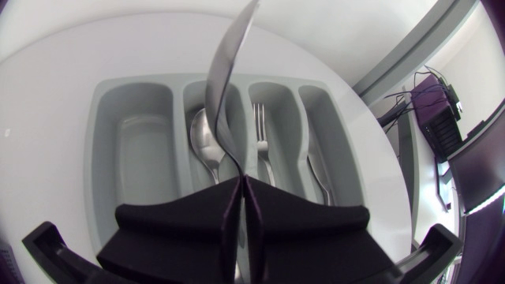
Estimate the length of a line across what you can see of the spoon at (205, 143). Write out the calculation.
Actual span: about 6.2 cm
Edge pixels: (193, 118), (218, 171)
Span in pixels = sqrt((218 - 193)^2 + (171 - 118)^2) = 59 px
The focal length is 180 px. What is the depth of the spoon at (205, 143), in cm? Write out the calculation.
Distance = focal length * actual span / span in pixels = 180 * 6.2 / 59 = 18.9 cm
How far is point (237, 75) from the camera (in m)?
0.183
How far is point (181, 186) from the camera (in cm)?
12.3
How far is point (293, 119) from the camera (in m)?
0.202
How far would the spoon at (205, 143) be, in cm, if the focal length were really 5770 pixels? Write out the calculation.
Distance = focal length * actual span / span in pixels = 5770 * 6.2 / 59 = 606.3 cm
